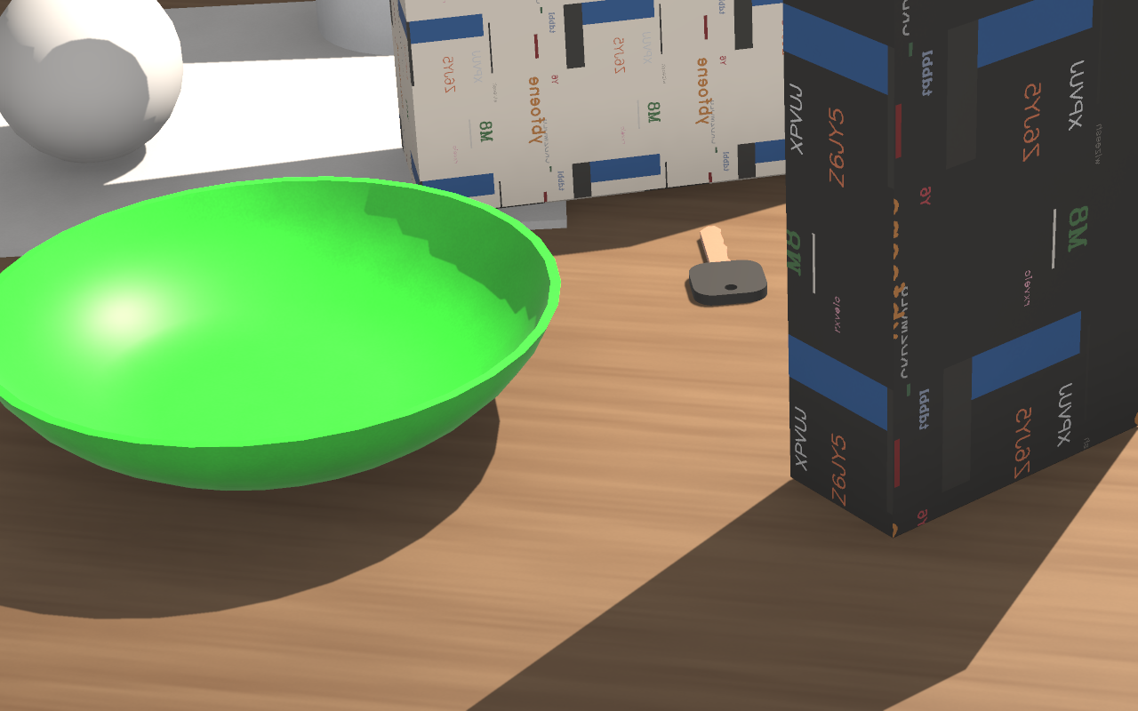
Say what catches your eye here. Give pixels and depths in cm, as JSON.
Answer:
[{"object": "bowl", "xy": [271, 329], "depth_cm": 86.2}, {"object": "key", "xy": [725, 275], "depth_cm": 88.1}]

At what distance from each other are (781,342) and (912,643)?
16.5 cm

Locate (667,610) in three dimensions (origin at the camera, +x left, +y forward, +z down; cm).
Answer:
(-2.5, 72.2, 6.5)

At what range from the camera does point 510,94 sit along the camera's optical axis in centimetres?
91.5

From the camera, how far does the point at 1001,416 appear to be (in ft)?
2.473

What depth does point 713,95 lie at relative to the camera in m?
0.928

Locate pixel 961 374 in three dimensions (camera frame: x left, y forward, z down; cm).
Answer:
(-10.3, 73.8, 0.5)

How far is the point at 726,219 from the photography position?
925 millimetres

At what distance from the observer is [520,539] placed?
75.5 centimetres

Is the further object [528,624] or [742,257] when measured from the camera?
[742,257]

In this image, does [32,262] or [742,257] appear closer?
[32,262]

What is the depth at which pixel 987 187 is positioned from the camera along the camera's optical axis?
0.718m

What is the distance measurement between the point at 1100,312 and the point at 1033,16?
0.318ft

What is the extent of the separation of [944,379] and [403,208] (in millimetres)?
207

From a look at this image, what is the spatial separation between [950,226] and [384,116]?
339 millimetres

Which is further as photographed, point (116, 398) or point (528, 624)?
point (116, 398)

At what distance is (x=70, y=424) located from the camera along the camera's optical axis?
29.38 inches

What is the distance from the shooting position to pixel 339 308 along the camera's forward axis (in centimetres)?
86.4
